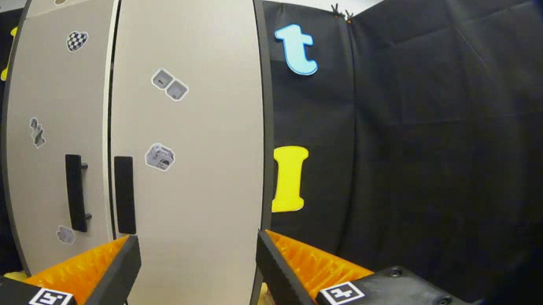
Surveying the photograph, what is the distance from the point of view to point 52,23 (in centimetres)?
28.4

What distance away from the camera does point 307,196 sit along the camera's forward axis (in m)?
1.221

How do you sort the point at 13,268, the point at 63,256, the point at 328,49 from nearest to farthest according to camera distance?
the point at 63,256
the point at 13,268
the point at 328,49

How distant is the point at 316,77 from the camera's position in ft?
3.962

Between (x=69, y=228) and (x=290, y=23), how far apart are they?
1.342m

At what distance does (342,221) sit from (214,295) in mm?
1013

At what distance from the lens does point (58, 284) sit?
0.213 ft

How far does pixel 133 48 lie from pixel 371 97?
1.141 m

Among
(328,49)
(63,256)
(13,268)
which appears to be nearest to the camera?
(63,256)

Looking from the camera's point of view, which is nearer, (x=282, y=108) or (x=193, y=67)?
(x=193, y=67)

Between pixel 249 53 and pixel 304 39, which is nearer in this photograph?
pixel 249 53

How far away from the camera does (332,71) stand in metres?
1.242

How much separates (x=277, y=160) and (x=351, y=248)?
0.687 metres

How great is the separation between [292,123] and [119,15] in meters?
0.929

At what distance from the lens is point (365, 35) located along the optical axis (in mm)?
1201

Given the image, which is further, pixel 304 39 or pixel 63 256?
pixel 304 39

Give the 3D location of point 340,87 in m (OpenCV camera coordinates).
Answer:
(0.377, -0.363, 1.258)

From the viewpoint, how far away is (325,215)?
1264 millimetres

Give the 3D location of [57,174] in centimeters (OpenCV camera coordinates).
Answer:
(-34.8, 5.5, 31.1)

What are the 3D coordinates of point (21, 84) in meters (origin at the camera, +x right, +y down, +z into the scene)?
(-0.450, -0.135, 0.277)

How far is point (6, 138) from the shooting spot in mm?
276

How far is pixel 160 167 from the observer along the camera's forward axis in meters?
0.364

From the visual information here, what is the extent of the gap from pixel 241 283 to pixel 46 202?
15.90 inches
